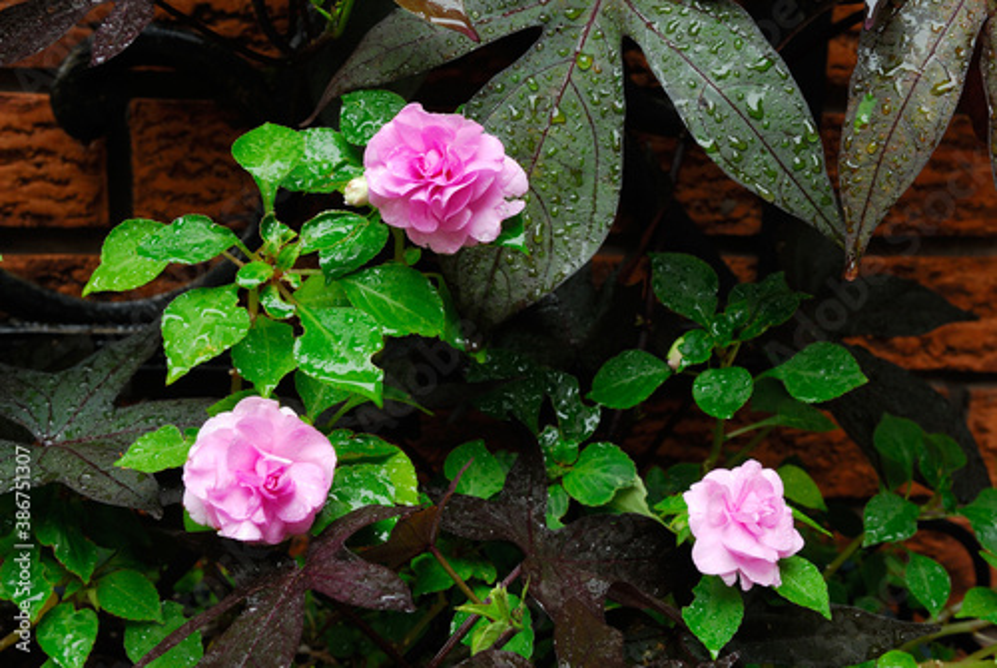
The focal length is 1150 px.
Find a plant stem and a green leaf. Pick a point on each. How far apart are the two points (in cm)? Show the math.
Plant stem: at (950, 633), depth ≈ 37.8 cm
Green leaf: at (397, 300), depth ≈ 29.8 cm
Offset across the image ≈ 20.5 cm
Depth offset = 37.8 - 29.8 = 8.0 cm
Total distance = √(offset across the image² + depth offset²) = √(20.5² + 8.0²) = 22.0 cm
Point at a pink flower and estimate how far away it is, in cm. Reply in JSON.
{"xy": [441, 180], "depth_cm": 28.1}
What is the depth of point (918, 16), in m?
0.302
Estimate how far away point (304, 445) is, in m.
0.282
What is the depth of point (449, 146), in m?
0.284
